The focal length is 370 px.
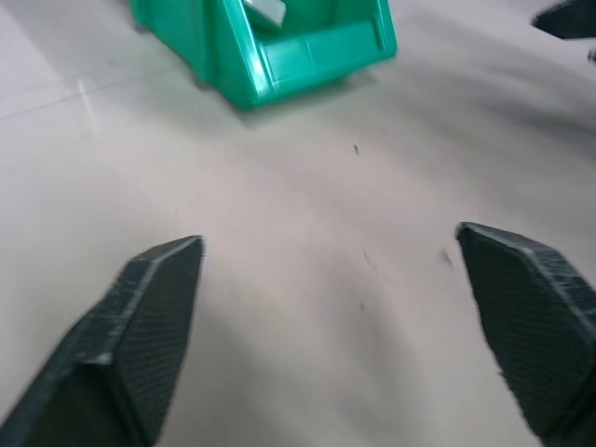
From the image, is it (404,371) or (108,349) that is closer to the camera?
(108,349)

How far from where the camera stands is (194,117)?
21.0 cm

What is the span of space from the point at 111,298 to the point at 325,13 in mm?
236

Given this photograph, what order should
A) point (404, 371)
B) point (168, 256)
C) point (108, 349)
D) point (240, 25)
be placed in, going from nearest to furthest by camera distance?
1. point (108, 349)
2. point (168, 256)
3. point (404, 371)
4. point (240, 25)

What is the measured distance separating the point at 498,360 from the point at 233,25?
0.185 meters

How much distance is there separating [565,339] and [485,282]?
0.025 metres

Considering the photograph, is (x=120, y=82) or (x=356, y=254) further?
(x=120, y=82)

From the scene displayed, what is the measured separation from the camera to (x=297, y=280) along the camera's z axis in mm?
146

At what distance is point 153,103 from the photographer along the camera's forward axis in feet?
0.698

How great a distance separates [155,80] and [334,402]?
0.210m

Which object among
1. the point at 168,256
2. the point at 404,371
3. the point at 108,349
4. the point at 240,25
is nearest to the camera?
the point at 108,349

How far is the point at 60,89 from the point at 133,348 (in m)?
0.209

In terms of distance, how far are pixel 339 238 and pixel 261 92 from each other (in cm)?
9.0

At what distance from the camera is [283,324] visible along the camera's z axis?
13.2 centimetres

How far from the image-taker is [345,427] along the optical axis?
11.0 centimetres

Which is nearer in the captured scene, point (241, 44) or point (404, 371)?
point (404, 371)

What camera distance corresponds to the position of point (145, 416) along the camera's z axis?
64mm

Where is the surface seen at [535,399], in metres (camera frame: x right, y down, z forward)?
(0.045, 0.033, 0.069)

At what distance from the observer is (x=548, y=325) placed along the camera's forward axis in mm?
65

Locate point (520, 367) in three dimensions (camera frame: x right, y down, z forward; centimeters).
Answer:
(4.5, 2.9, 7.3)

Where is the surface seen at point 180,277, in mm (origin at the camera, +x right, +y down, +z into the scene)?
(-27, 12, 83)

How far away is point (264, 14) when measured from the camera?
22.9 centimetres

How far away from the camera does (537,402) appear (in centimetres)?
6.8
